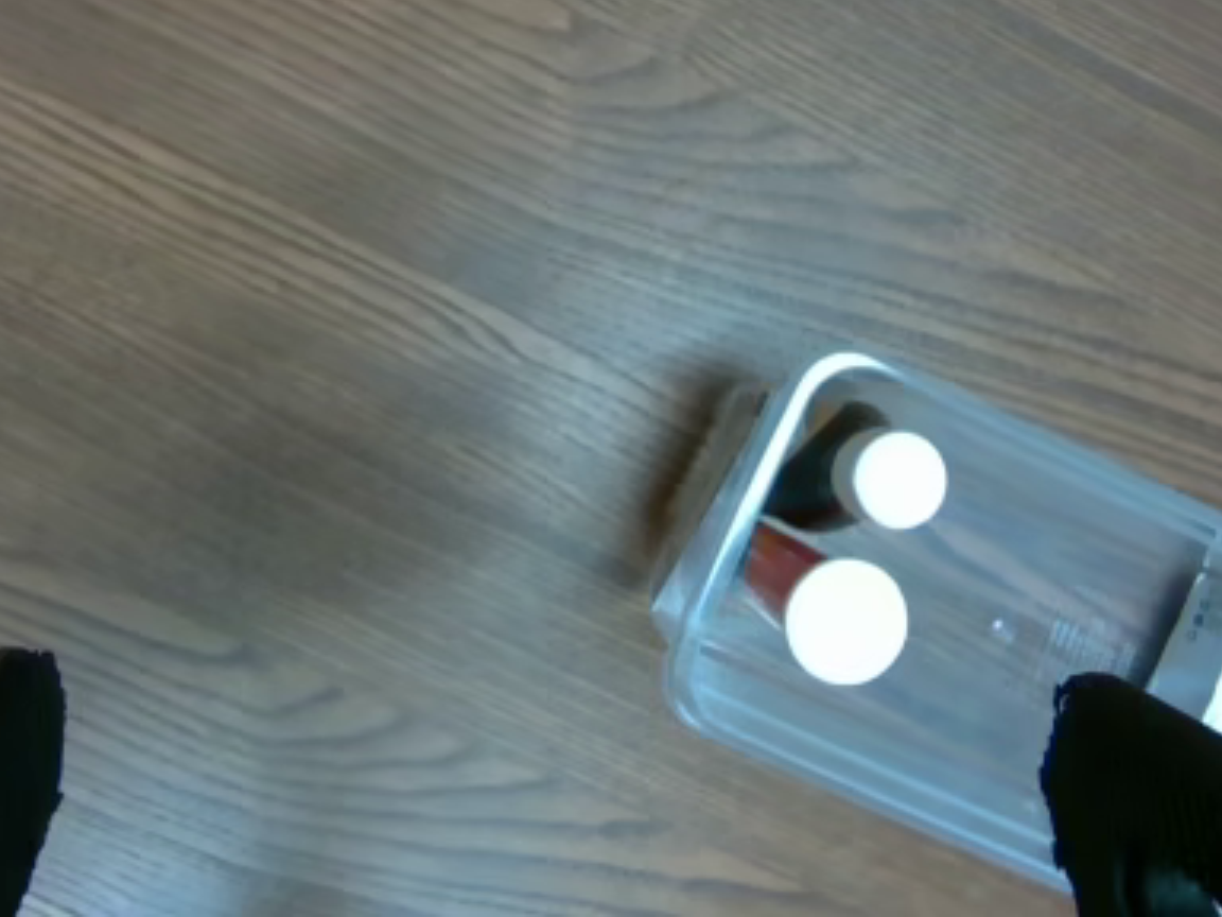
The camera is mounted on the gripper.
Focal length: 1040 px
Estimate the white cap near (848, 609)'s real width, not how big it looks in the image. 0.034 meters
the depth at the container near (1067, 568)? 0.440 meters
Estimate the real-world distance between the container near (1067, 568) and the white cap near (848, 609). 0.211 meters
